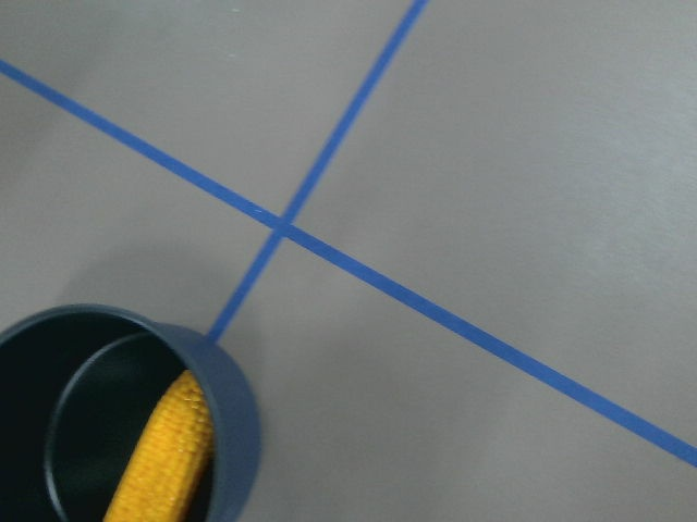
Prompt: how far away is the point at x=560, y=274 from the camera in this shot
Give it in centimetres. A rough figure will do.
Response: 33

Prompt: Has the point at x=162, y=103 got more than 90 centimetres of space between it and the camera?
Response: nope

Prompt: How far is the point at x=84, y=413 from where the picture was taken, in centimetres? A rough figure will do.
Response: 35

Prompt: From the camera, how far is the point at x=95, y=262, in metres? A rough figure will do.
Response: 0.38

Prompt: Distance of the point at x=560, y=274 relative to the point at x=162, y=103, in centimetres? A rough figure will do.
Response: 32

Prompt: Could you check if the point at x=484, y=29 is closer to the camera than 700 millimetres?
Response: yep

